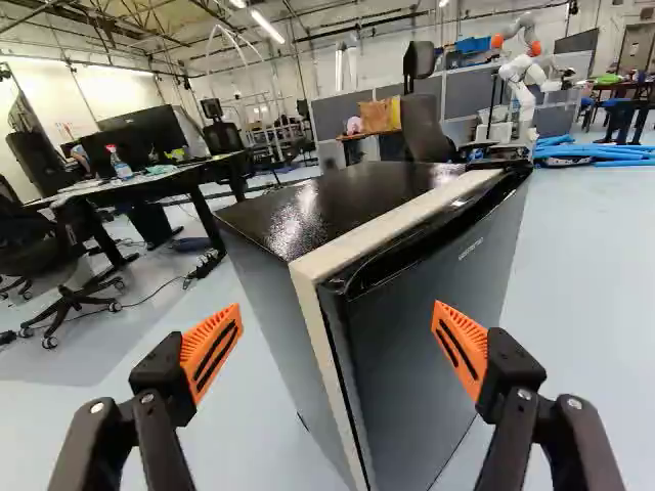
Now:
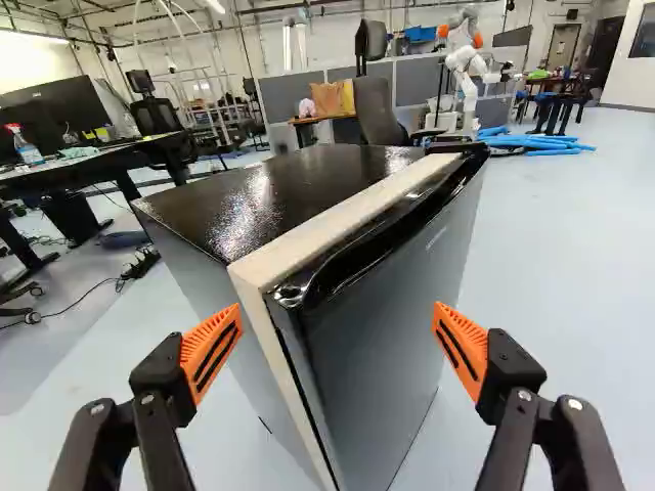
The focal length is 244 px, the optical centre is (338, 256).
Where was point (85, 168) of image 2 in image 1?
[165, 182]
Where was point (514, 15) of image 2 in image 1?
[578, 19]
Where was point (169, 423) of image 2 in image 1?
on the gripper
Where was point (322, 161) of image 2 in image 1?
[367, 178]
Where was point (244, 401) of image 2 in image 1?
[284, 397]
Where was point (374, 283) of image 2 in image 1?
[406, 285]
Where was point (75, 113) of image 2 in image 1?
[158, 136]
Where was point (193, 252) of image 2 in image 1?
[261, 253]
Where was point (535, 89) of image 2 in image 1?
[605, 94]
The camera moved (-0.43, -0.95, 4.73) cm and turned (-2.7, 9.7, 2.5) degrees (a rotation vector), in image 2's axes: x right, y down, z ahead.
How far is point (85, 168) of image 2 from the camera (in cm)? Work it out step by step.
In image 1: (165, 182)
Lens distortion: too large to triangulate
Estimated depth ≈ 111.1 cm
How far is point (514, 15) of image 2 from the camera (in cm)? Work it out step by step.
In image 1: (578, 19)
Lens distortion: too large to triangulate
Estimated depth ≈ 671.6 cm
